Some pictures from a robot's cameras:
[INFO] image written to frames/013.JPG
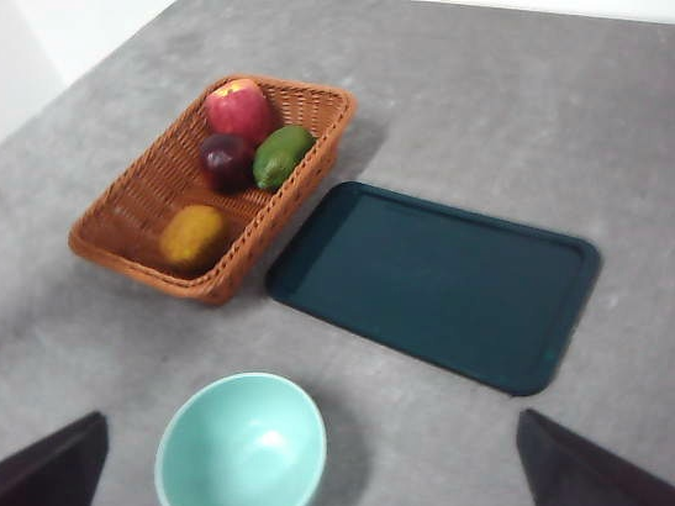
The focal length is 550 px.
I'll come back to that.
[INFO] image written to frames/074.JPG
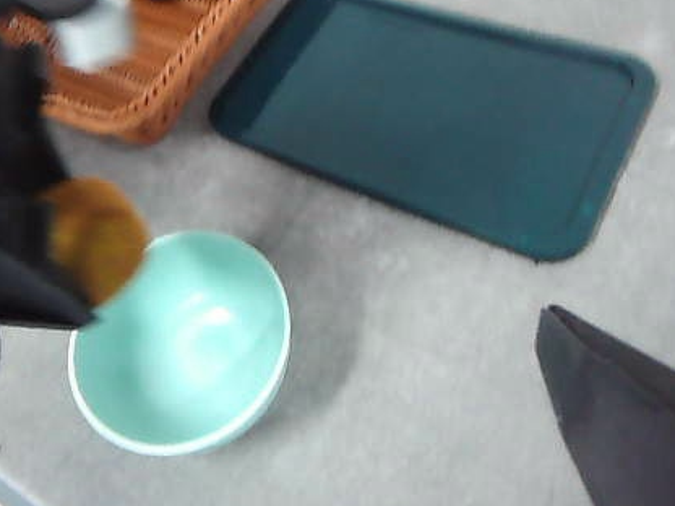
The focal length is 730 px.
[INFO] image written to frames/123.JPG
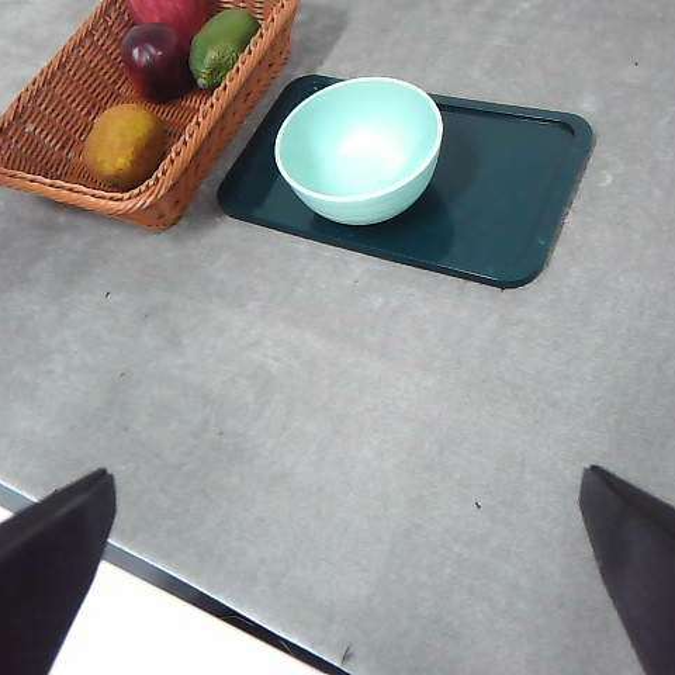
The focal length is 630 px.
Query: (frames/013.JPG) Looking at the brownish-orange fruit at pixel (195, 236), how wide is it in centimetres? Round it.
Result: approximately 5 cm
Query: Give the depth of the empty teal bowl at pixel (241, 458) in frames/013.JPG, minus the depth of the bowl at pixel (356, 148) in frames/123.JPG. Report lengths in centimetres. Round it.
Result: -7 cm
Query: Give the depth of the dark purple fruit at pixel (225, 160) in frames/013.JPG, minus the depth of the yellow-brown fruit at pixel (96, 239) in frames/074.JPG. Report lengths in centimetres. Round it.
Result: 26 cm
